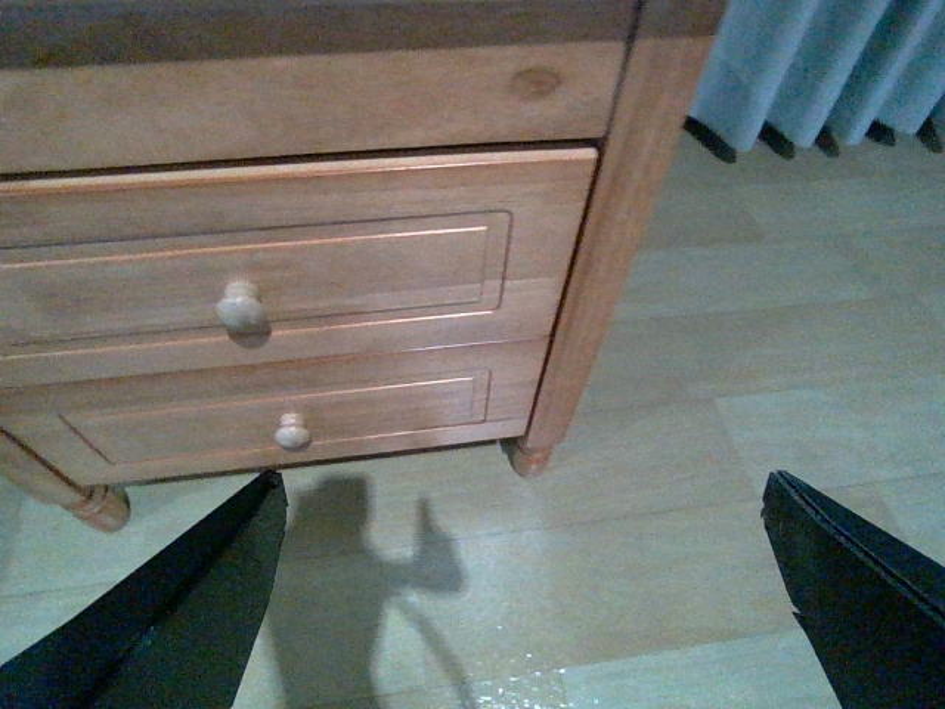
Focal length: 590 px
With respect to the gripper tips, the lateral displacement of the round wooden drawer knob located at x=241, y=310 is 0.130m left.
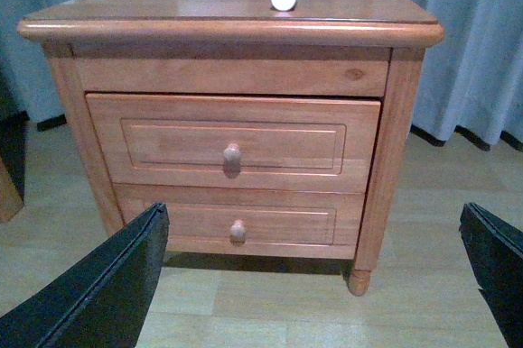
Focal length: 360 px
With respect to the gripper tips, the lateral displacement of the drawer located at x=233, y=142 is 0.075m left.
